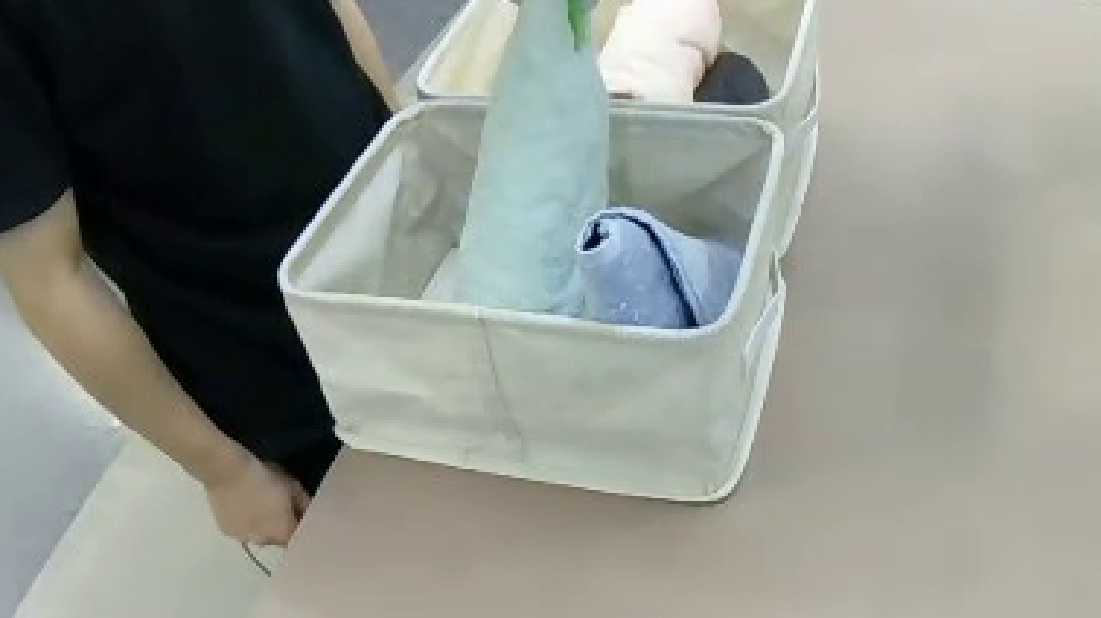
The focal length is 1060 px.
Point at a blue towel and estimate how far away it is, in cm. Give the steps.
Location: (650, 275)
Edges: (641, 325), (666, 226)
Apparent size = sqrt((666 - 641)^2 + (325 - 226)^2) = 102 px
Actual size ≈ 5.6 cm
Depth = focal length * actual size / apparent size = 1060 * 5.6 / 102 = 58.2 cm
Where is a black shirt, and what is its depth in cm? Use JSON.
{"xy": [120, 39], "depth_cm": 63.9}
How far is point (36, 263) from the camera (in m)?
0.684
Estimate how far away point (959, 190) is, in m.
0.828
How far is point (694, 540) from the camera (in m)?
0.630
